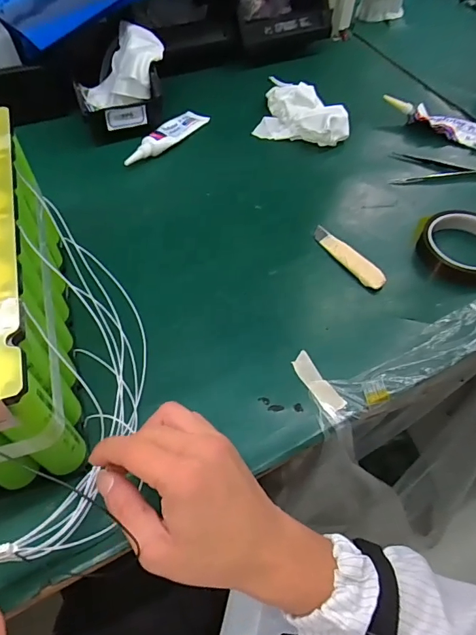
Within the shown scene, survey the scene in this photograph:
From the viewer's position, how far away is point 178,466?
24.3cm

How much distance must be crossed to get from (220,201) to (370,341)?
239mm

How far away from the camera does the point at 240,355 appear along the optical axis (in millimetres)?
392

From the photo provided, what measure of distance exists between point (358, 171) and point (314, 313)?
8.91 inches

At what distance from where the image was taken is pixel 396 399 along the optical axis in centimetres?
37.6

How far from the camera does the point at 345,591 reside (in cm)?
26.4

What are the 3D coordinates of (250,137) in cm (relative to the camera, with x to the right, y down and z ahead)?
(1.6, -24.0, 57.8)

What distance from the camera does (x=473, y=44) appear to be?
0.64 m

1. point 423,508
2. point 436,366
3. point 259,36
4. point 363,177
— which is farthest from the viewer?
point 423,508

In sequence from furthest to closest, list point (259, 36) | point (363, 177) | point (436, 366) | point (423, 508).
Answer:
point (423, 508) > point (259, 36) > point (363, 177) > point (436, 366)

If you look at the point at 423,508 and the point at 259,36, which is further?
the point at 423,508

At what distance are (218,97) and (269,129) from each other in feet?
0.33

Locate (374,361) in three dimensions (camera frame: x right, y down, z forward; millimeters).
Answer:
(123, 40, 391)

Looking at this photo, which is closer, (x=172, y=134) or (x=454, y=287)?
(x=454, y=287)

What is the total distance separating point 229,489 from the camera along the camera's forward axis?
0.25 metres

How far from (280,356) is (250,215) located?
0.18 m

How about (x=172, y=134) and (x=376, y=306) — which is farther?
(x=172, y=134)

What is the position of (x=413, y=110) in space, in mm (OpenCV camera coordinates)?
(226, -265, 557)

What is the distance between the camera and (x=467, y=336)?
0.40 metres

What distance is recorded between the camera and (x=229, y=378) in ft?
1.26

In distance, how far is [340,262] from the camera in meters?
0.45

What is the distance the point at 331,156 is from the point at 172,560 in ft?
1.62

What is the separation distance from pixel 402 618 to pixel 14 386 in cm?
28.0
